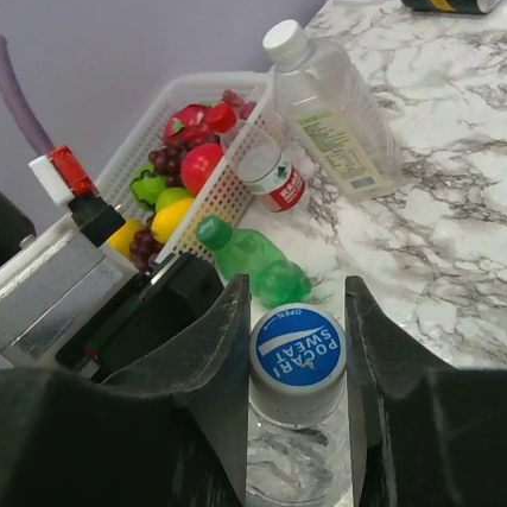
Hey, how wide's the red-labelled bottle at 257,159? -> roughly 6.0 centimeters
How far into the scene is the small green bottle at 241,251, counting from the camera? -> roughly 46.4 centimeters
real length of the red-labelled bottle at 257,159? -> roughly 15.8 centimeters
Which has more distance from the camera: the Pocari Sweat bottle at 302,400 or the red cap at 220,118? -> the red cap
